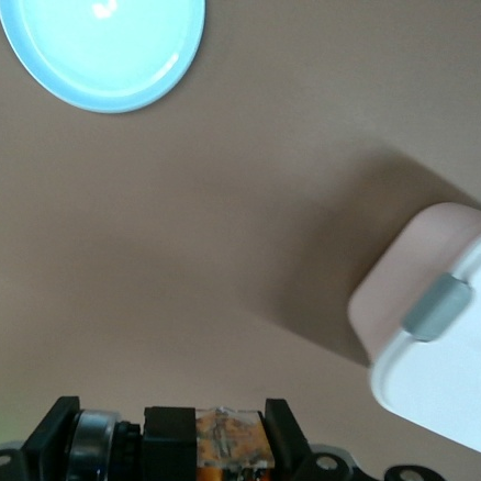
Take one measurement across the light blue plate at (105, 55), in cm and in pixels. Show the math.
Physical size ≈ 16.5 cm
Edges: (18, 56), (193, 56)
Apparent size = 193 - 18 = 175 px
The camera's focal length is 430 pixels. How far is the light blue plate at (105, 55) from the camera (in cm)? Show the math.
Depth = focal length * physical size / apparent size = 430 * 16.5 / 175 = 40.5 cm
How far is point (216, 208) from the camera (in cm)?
49.0
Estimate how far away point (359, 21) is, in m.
0.416
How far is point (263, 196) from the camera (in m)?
0.488
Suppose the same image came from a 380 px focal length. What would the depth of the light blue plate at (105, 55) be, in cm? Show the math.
Depth = focal length * physical size / apparent size = 380 * 16.5 / 175 = 35.8 cm
